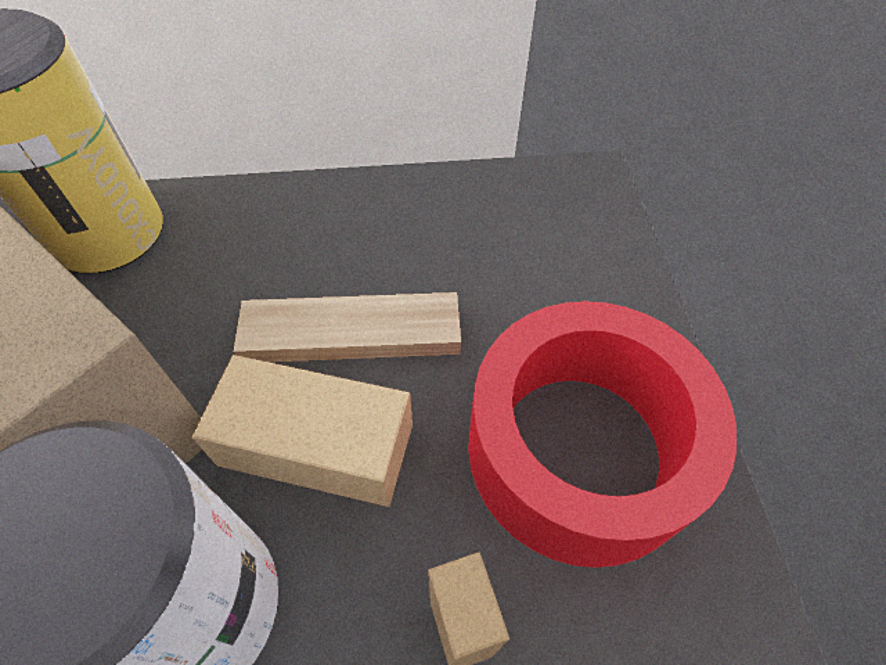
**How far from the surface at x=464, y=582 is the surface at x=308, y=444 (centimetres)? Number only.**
9

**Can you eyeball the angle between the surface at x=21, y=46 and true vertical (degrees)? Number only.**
90

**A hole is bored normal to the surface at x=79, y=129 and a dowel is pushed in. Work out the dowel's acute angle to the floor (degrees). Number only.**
0

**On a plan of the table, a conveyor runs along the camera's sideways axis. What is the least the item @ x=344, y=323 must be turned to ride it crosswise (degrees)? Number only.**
86

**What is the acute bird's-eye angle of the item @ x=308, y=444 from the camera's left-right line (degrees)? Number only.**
13

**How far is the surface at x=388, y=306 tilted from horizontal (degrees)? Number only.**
0

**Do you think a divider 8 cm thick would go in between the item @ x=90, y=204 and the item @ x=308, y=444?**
yes

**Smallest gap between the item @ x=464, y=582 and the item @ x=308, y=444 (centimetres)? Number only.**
4

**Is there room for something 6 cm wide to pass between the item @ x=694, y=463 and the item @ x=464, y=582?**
no

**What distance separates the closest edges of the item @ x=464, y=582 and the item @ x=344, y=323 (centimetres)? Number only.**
12

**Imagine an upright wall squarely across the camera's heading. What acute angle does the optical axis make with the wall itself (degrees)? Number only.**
33

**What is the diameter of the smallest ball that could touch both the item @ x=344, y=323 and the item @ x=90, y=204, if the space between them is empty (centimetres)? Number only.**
8

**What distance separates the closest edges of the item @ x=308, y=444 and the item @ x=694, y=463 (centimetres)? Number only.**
3

